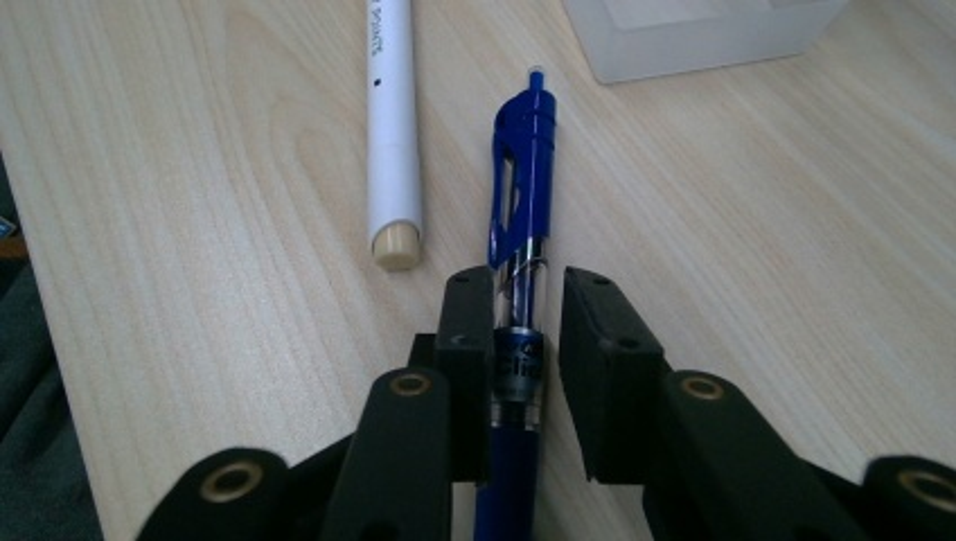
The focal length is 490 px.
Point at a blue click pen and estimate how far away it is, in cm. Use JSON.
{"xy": [519, 170], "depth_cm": 10.2}
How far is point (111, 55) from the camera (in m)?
0.141
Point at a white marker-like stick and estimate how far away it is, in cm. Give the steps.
Location: (391, 125)
Opposite edges: (368, 136), (415, 136)
Size in the image = 415 - 368 = 47 px
True size ≈ 1.2 cm
Distance from the camera = focal length · true size / size in the image = 490 · 1.2 / 47 = 12.5 cm
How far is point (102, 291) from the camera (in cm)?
11.4
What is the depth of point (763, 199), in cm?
13.1
